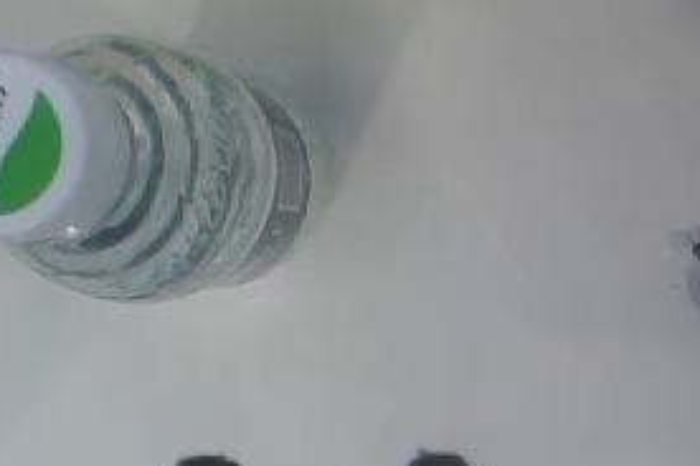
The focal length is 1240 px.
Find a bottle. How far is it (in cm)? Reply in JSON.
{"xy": [133, 170], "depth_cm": 22.2}
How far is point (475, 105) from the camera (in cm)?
36.8
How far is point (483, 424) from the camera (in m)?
0.367
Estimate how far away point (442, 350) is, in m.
0.370
